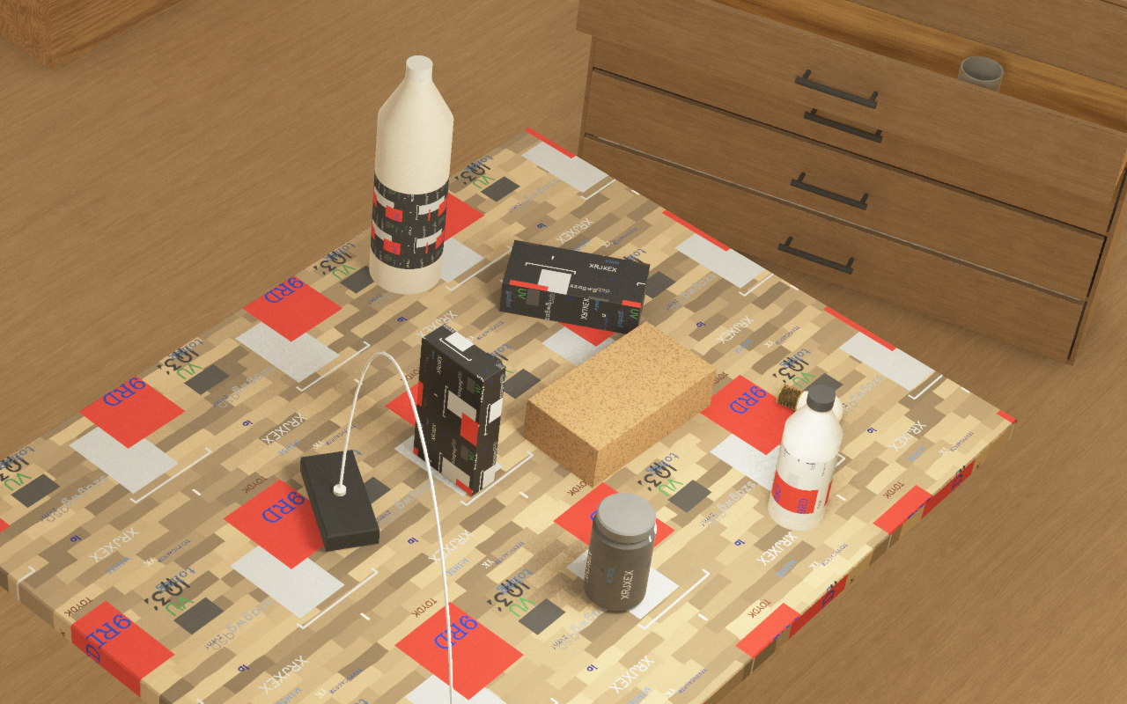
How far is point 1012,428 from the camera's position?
2993 millimetres

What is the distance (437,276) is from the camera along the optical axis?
120.70 inches

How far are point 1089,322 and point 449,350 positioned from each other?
176.6 centimetres

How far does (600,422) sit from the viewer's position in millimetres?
2833

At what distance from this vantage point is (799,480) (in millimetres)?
2771

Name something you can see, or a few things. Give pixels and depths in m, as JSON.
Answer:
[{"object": "jar", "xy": [620, 552], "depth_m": 2.639}, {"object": "bottle", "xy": [411, 183], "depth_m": 2.939}]

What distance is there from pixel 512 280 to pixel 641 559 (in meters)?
0.49

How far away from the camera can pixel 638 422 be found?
2.84m

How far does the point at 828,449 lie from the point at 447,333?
430 mm

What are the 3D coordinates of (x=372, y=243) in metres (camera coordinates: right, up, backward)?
(-0.228, 0.130, -3.036)

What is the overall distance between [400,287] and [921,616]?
1082 mm

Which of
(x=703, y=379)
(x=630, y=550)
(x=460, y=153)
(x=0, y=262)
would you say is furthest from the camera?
(x=460, y=153)

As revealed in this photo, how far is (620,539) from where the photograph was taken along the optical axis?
2631 mm

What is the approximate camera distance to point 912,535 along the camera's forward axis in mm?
3829

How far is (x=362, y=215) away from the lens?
426.6cm

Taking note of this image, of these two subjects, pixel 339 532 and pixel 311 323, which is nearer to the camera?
pixel 339 532

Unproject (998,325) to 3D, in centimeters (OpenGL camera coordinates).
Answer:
(71.2, 4.4, -414.7)

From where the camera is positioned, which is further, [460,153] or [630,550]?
[460,153]
